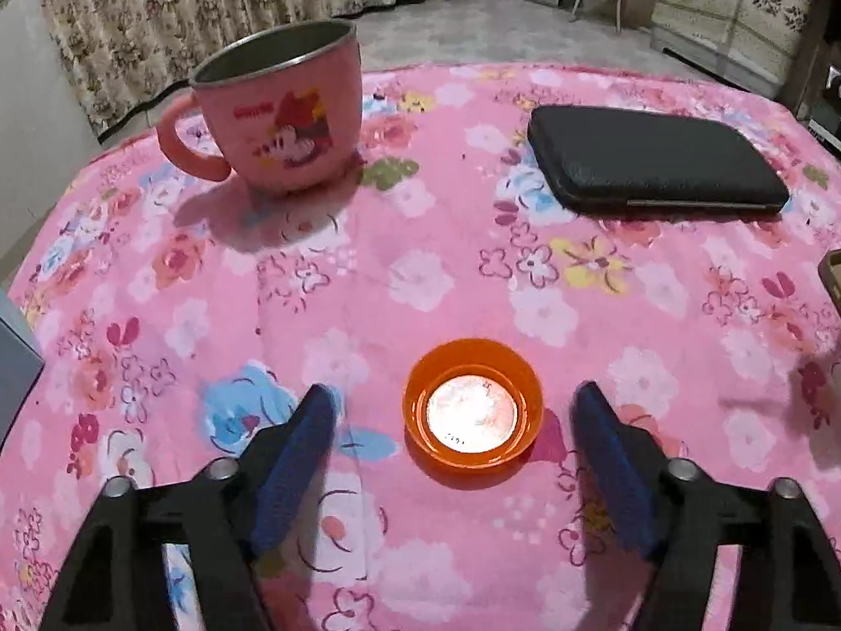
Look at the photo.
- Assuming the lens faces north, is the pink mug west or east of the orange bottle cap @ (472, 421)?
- west
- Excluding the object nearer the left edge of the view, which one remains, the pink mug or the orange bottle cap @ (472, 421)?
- the orange bottle cap
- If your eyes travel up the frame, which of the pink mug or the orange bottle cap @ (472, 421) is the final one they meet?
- the pink mug
